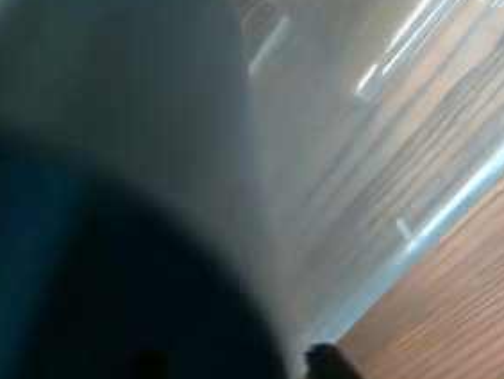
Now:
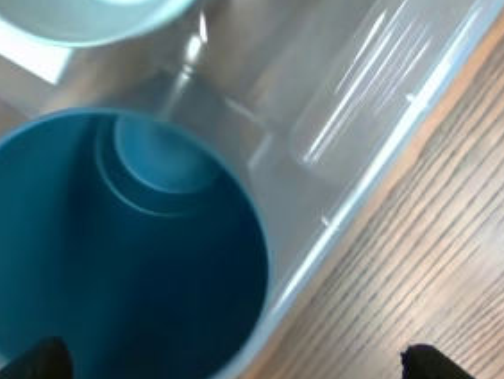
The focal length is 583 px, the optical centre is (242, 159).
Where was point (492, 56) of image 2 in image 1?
out of view
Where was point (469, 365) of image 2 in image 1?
out of view
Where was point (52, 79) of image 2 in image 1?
out of view
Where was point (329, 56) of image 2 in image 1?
out of view
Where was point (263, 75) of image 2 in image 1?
out of view
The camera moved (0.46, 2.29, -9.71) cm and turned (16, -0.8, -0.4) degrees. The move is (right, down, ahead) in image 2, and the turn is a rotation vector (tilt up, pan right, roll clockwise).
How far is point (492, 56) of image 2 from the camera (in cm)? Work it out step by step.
Same point in image 1: out of view, so can't triangulate
Depth by eye ~ 31.9 cm
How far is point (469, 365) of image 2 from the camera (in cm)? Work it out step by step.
Same point in image 1: out of view, so can't triangulate
Depth by eye ~ 37.2 cm
